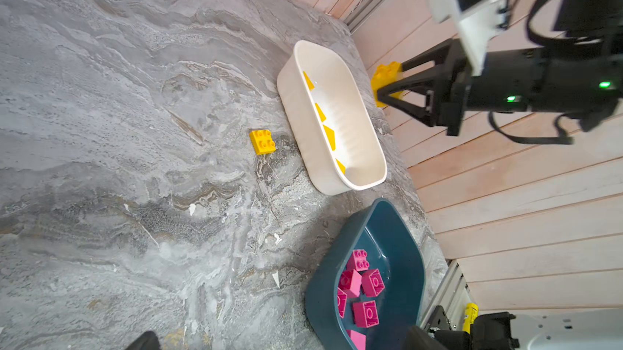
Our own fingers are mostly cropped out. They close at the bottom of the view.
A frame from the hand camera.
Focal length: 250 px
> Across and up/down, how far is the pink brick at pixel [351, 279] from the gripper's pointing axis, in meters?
It's 0.104 meters to the right and 0.165 meters down in the gripper's frame.
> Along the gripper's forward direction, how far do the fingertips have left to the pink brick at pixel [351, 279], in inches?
Looks like 8.2 inches.
